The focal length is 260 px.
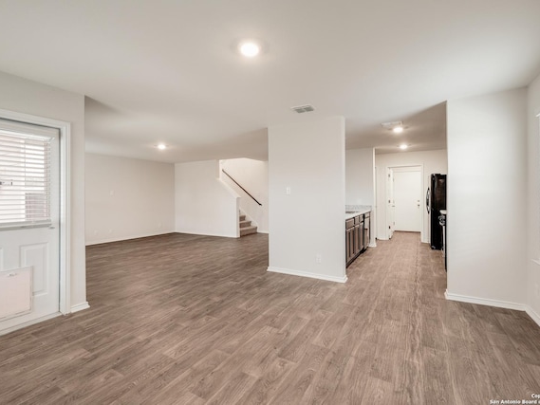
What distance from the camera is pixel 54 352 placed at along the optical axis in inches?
88.6

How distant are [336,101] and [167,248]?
5.37 m

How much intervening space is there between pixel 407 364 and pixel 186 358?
1.77m

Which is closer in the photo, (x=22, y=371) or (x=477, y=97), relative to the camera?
(x=22, y=371)

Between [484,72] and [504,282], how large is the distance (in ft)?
7.80

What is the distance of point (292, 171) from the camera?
447cm

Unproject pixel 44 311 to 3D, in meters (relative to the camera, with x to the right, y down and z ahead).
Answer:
(-2.45, 1.18, 2.82)

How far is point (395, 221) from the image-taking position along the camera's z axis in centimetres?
918

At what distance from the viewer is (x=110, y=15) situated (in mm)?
1753

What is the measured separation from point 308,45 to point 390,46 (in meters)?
0.67

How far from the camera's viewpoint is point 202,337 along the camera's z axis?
2481mm

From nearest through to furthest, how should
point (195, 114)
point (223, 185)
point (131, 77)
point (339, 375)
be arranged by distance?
point (339, 375)
point (131, 77)
point (195, 114)
point (223, 185)

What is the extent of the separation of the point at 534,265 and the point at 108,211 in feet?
29.3

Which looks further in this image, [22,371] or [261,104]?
[261,104]

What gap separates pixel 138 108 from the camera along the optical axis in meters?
3.63

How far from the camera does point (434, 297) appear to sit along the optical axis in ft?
11.3

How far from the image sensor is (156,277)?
170 inches

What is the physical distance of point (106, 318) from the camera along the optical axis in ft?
9.44

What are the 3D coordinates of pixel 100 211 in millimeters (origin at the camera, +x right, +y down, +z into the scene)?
(-4823, 268, 7408)

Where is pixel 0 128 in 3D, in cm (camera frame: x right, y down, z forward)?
(-262, -72, 253)

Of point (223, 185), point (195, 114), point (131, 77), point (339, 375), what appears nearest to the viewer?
point (339, 375)

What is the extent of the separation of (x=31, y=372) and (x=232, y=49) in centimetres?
300

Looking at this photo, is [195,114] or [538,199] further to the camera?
[195,114]
